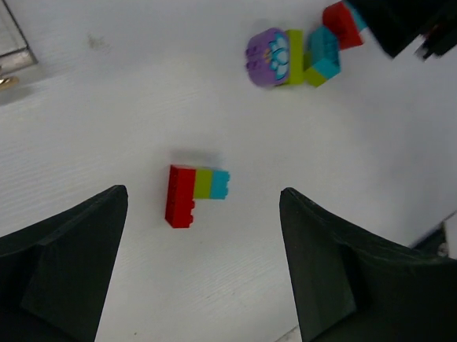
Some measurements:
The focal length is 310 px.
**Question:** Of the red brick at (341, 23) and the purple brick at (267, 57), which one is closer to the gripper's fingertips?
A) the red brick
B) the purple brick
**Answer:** B

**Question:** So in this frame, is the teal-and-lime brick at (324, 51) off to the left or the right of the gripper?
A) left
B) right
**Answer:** B

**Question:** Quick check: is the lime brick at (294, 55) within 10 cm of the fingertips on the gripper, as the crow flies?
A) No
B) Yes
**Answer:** A

